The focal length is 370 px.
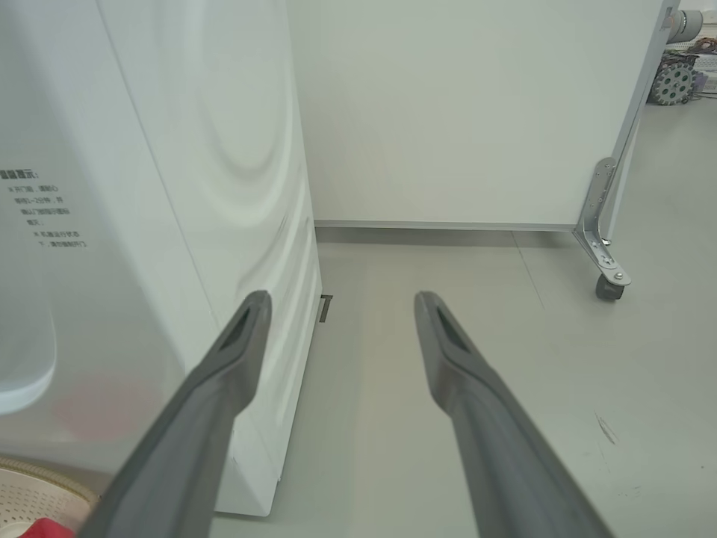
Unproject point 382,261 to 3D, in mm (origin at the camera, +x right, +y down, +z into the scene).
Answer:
(54, -18, 910)

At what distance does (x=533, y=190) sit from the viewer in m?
0.818

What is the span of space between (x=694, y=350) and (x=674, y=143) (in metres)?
1.197

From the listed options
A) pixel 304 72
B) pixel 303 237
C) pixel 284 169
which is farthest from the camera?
pixel 304 72

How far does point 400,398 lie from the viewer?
592 millimetres

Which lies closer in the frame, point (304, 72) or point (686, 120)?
point (304, 72)

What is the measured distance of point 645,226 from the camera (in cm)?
99.2

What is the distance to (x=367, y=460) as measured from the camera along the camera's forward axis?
0.506m

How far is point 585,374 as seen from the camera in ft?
2.041

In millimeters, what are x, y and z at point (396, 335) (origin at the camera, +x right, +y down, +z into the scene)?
(70, 127, 708)

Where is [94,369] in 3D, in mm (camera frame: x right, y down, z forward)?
(-198, 74, 249)

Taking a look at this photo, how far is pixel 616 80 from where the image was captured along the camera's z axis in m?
0.694

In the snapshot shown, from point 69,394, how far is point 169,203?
0.636 ft

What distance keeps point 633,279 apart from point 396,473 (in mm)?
680

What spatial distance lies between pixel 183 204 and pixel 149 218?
4.0 centimetres

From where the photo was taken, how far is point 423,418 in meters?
0.562

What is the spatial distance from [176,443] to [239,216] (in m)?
0.305

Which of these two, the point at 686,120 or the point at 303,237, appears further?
the point at 686,120

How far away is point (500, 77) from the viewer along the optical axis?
700 mm

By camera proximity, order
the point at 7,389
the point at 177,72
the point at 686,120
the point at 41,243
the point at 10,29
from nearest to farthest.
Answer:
the point at 10,29
the point at 41,243
the point at 177,72
the point at 7,389
the point at 686,120

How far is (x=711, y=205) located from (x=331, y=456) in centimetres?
124.4

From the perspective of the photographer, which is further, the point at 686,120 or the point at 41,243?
the point at 686,120

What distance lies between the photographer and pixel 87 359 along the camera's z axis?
242 mm
